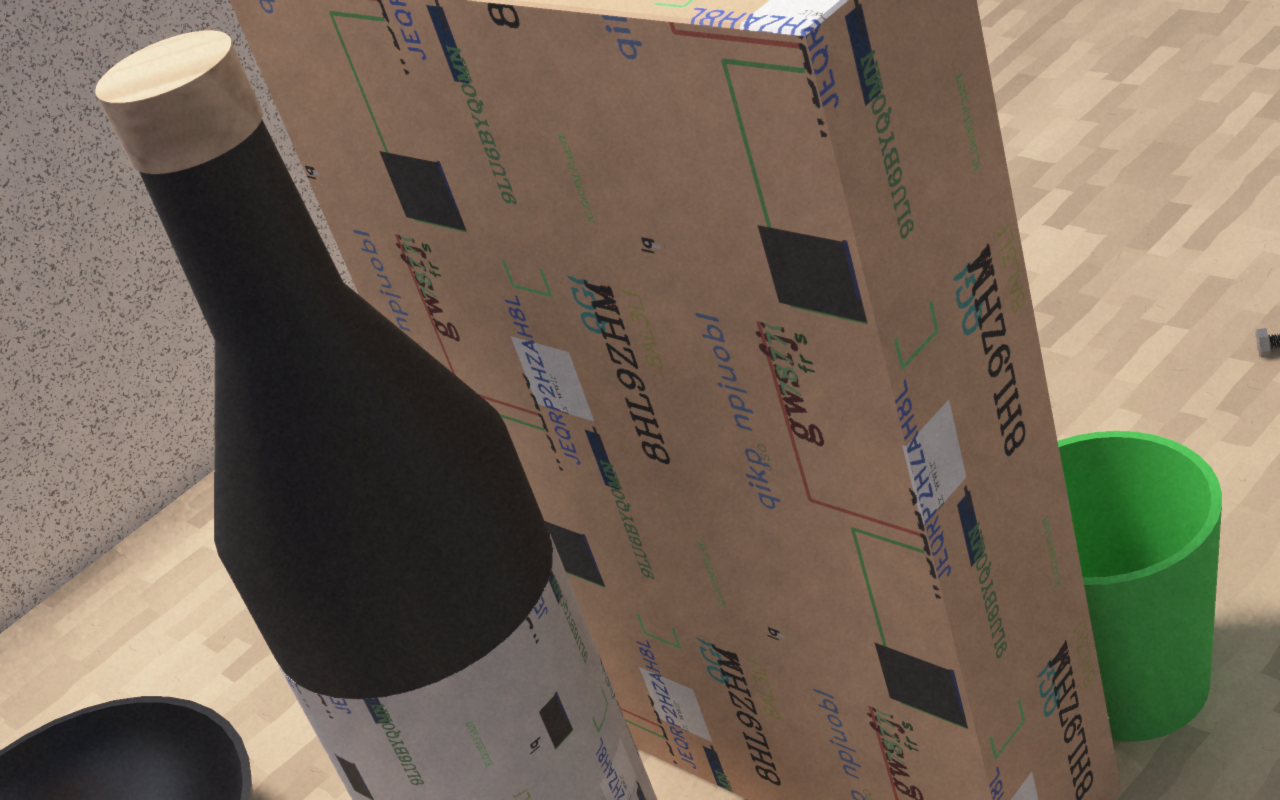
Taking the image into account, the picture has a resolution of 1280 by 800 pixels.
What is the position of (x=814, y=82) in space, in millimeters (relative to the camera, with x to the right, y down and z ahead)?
(34, -63, 357)

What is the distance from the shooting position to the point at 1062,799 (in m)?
0.510

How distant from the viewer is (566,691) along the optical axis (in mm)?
459

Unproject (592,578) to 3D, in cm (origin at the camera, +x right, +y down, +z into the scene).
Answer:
(-1.4, 5.4, 55.1)

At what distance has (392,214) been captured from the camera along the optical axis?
0.495 m

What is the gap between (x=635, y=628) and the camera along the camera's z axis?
1.813 feet

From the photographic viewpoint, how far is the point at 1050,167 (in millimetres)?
824

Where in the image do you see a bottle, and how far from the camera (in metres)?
[364, 484], 0.408 metres

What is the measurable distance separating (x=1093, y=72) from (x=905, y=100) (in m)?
0.537

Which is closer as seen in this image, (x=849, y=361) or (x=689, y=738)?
(x=849, y=361)

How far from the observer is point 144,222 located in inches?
29.94

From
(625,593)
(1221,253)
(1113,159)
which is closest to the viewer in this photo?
(625,593)

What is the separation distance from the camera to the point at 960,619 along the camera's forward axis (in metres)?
0.445

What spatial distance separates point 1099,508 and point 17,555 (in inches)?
17.66

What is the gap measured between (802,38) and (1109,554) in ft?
0.899

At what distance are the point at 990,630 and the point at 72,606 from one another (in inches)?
17.62

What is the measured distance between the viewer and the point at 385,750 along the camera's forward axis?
1.459 ft

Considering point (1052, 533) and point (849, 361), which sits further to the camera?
point (1052, 533)
